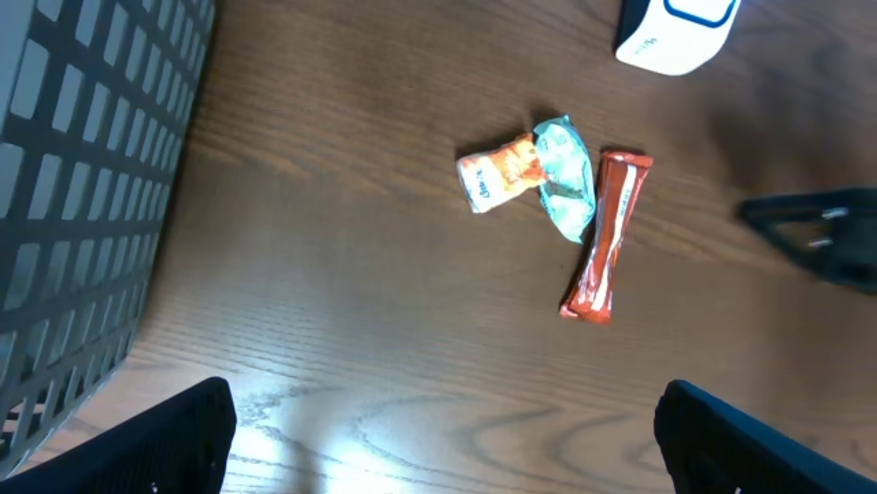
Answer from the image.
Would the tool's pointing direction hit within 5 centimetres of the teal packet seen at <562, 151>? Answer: no
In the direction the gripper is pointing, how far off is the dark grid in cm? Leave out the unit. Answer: 11.8
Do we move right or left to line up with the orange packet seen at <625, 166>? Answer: right
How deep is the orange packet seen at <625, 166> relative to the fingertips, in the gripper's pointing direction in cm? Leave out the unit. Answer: 36.5
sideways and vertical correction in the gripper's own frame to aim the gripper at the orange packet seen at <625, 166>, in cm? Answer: 18.4 to the right, 5.1 down
